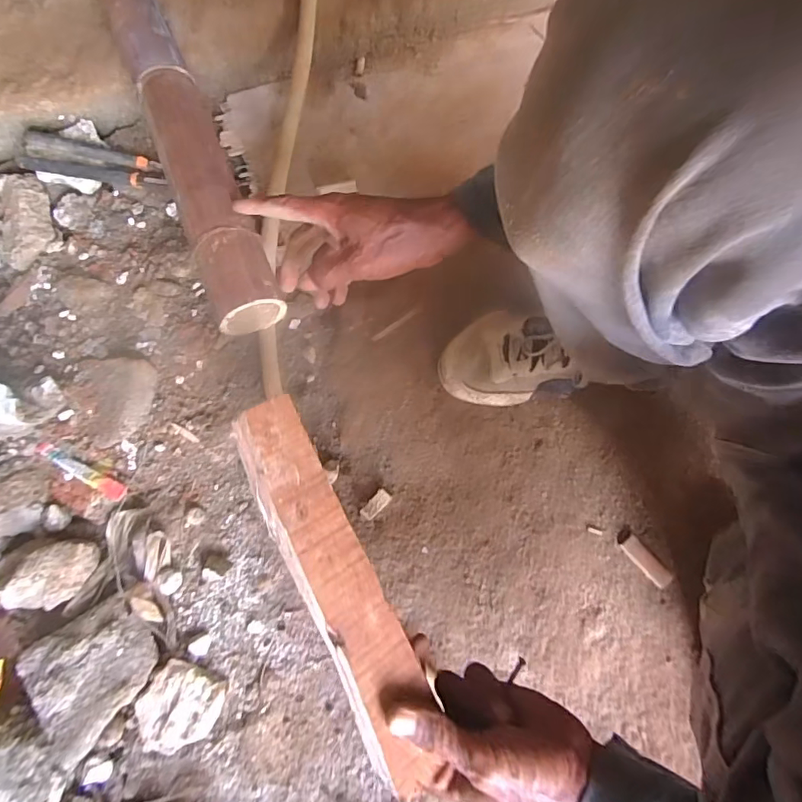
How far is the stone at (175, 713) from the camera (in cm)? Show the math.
Endpoints: (198, 665), (153, 753)
Physical size: about 9.1 cm
Size in pixels = sqrt((198 - 153)^2 + (753 - 665)^2) = 99 px
Focal length: about 500 px
Depth = focal length * physical size / size in pixels = 500 * 9.1 / 99 = 46.0 cm
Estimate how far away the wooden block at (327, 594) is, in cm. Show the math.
Endpoints: (258, 403), (428, 787)
Physical size: about 28.5 cm
Size in pixels = sqrt((428 - 258)^2 + (787 - 403)^2) = 420 px
Depth = focal length * physical size / size in pixels = 500 * 28.5 / 420 = 33.9 cm
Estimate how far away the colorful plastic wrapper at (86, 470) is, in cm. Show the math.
Endpoints: (36, 447), (125, 497)
Physical size: about 10.3 cm
Size in pixels = sqrt((125 - 36)^2 + (497 - 447)^2) = 102 px
Depth = focal length * physical size / size in pixels = 500 * 10.3 / 102 = 50.5 cm
